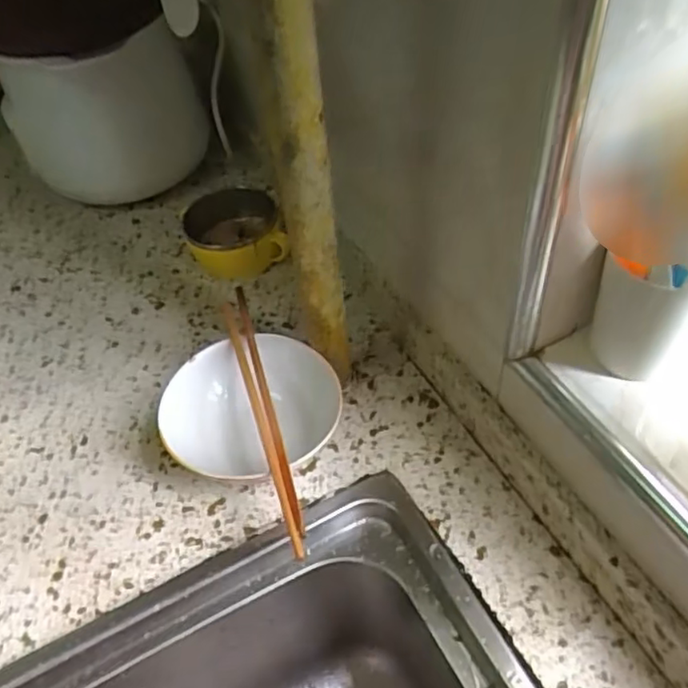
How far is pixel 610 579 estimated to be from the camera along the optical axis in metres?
0.40

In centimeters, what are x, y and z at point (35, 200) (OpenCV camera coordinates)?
(-36.3, -16.9, 74.9)

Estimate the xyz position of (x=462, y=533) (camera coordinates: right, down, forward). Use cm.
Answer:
(8.6, 13.7, 45.8)

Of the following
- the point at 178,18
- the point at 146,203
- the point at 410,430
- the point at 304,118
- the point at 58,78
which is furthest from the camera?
the point at 146,203

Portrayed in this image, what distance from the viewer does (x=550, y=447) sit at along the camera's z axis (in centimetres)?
42.9

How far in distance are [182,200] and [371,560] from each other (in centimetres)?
47.1

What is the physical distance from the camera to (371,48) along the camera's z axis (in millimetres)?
551

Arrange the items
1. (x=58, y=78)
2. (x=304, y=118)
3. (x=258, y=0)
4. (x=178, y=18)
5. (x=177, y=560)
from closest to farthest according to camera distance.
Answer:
(x=258, y=0), (x=304, y=118), (x=178, y=18), (x=177, y=560), (x=58, y=78)

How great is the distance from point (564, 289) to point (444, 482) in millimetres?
178

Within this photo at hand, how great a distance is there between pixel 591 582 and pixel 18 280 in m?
0.62

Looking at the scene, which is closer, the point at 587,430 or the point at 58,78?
the point at 587,430

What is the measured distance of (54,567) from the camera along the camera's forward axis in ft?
1.54

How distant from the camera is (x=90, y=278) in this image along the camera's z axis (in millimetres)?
672

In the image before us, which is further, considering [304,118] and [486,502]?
[486,502]

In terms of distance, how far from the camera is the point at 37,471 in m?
0.52

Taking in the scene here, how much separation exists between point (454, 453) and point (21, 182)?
0.63m

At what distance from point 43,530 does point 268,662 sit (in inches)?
8.61

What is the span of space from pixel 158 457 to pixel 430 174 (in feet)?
1.41

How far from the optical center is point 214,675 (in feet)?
1.68

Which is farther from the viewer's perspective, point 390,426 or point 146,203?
point 146,203

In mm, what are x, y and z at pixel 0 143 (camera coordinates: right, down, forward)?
(-457, -267, 847)

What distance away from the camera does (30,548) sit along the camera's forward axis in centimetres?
47.9

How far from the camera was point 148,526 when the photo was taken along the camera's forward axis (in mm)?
483
